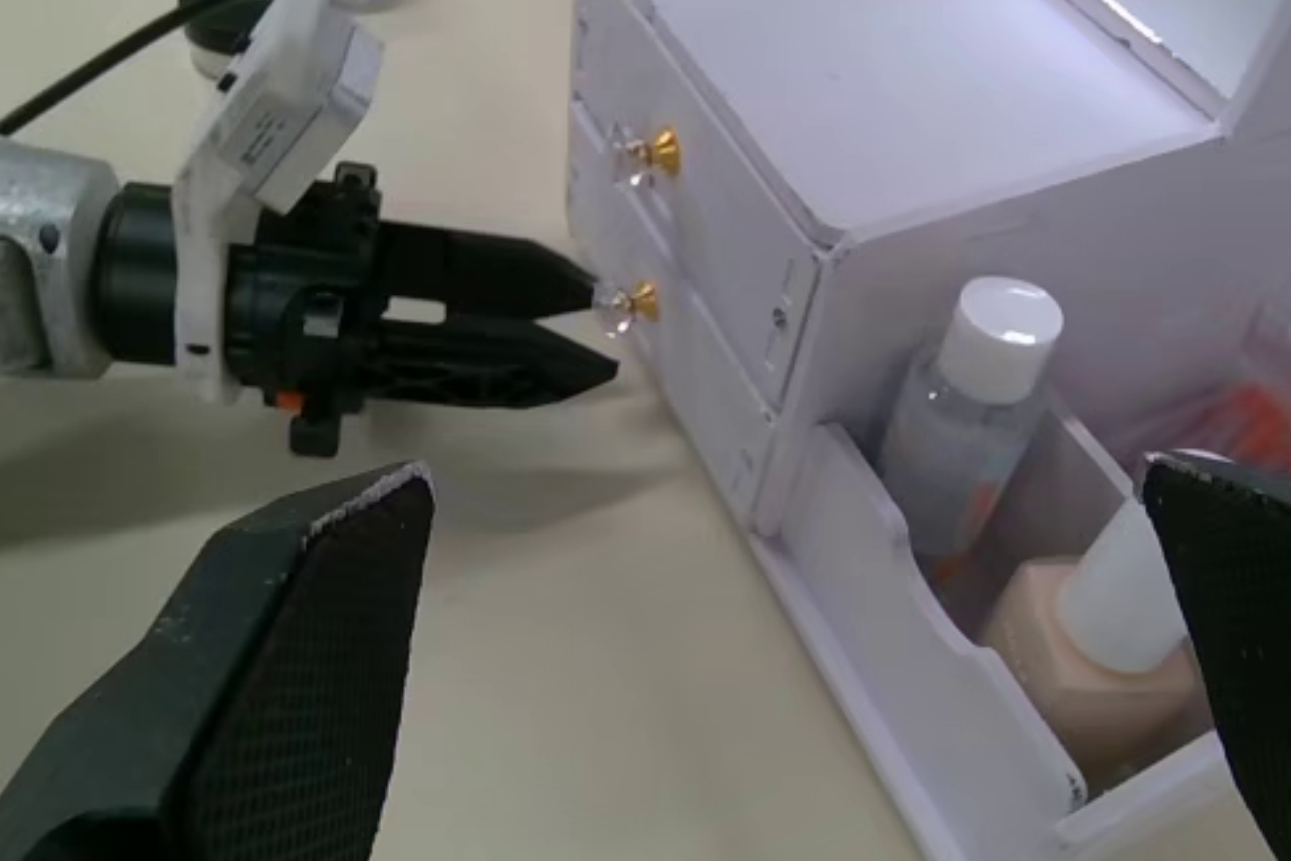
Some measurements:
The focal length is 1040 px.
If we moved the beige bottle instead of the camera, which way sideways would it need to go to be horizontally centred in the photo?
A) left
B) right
A

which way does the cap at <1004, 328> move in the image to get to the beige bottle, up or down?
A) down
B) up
A

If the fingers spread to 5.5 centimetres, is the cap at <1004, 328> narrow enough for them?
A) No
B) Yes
B

